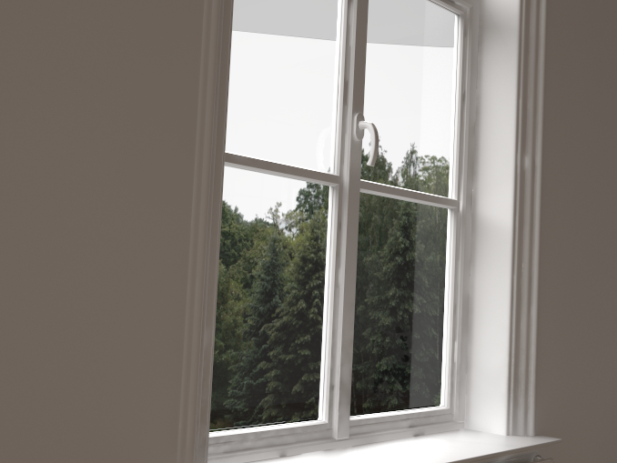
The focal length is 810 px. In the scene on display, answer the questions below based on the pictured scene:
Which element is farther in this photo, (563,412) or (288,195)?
(563,412)

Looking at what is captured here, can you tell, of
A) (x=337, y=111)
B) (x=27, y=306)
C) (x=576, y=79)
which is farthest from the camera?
(x=576, y=79)

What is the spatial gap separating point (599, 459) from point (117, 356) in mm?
1843

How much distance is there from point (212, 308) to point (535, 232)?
1.16 m

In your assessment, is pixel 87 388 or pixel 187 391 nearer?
pixel 87 388

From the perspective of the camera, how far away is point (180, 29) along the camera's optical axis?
1.44 m

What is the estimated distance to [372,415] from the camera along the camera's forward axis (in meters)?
2.09

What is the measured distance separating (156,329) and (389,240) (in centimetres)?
92

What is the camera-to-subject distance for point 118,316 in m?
1.34

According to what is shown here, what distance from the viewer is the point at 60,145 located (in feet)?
4.19

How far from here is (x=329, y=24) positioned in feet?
6.63

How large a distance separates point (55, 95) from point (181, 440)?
620 millimetres

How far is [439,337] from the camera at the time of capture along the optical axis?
7.61 feet

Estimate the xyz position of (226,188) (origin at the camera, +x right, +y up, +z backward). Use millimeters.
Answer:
(-180, 94, -1776)

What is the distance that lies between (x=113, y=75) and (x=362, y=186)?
87cm

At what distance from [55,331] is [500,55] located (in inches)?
63.5

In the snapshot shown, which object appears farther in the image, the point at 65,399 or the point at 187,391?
the point at 187,391

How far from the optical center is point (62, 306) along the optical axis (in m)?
1.27

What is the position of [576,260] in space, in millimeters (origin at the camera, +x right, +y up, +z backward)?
(838, -91, -2490)

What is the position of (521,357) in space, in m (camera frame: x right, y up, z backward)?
(0.61, -0.36, -2.28)

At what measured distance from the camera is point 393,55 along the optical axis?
2.20 meters

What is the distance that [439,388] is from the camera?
232 cm

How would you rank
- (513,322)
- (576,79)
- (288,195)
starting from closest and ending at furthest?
(288,195) < (513,322) < (576,79)
